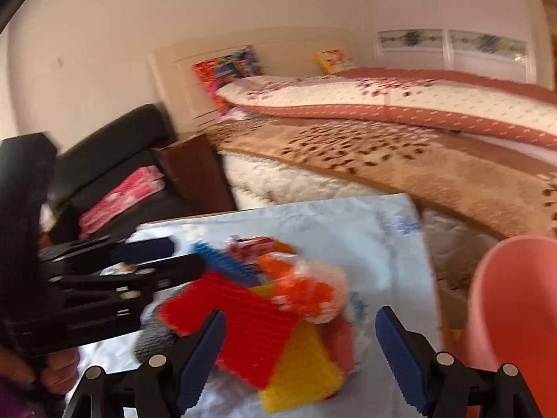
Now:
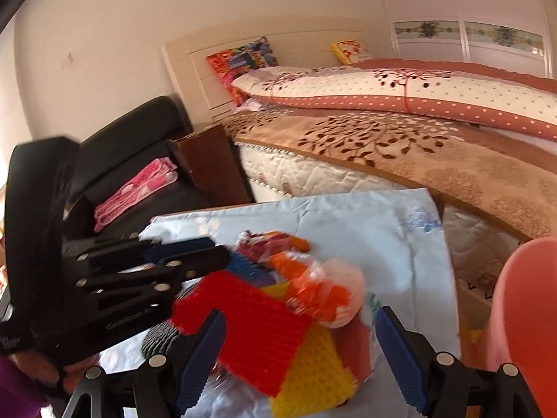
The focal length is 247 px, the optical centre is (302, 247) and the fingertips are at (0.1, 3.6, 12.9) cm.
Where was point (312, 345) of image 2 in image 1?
[298, 340]
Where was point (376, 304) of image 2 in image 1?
[358, 302]
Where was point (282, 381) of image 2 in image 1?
[271, 375]
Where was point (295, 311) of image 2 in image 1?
[282, 308]
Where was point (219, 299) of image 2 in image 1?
[210, 299]
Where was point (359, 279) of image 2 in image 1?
[342, 279]
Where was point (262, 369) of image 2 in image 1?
[252, 363]
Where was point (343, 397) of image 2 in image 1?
[331, 389]
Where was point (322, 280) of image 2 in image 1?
[307, 277]
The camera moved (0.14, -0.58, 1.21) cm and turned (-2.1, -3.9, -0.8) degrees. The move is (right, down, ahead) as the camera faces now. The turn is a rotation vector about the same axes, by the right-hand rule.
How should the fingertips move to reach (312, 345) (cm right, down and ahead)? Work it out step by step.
In image 1: (298, 340)
Lens distortion: small
With the camera's turn undone = (298, 340) rotated by (2.1, 3.9, 0.8) degrees = (314, 330)
Shift in y = 330 - 345 = -15 px
Pixels from centre = 330 - 247 = 83 px
Depth = (focal length * move down - pixels from centre * move ahead) / shift = (247 * (-0.58) - 83 * 1.21) / (-15) = (-143.26 - 100.43) / (-15) = -243.69 / (-15) = 16.2 cm
Right of the camera ~ 0.7 cm
Down from the camera ~ 6.8 cm
From the fingertips = (right, down, depth) - fingertips = (0.7, 6.8, 16.2) - (0.1, 3.6, 12.9) = (0.6, 3.2, 3.3) cm
Between the fingers? no
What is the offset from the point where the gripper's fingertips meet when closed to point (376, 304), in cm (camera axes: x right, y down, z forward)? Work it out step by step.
In image 1: (358, 302)
Lens distortion: small
With the camera's turn undone = (358, 302) rotated by (2.1, 3.9, 0.8) degrees = (375, 294)
Shift in y = 294 - 304 = -10 px
Pixels from centre = 294 - 247 = 47 px
Depth = (focal length * move down - pixels from centre * move ahead) / shift = (247 * (-0.58) - 47 * 1.21) / (-10) = (-143.26 - 56.87) / (-10) = -200.13 / (-10) = 20.0 cm
Right of the camera ~ 6.3 cm
Down from the camera ~ 4.8 cm
From the fingertips = (right, down, depth) - fingertips = (6.3, 4.8, 20.0) - (0.1, 3.6, 12.9) = (6.2, 1.2, 7.1) cm
Between the fingers? no
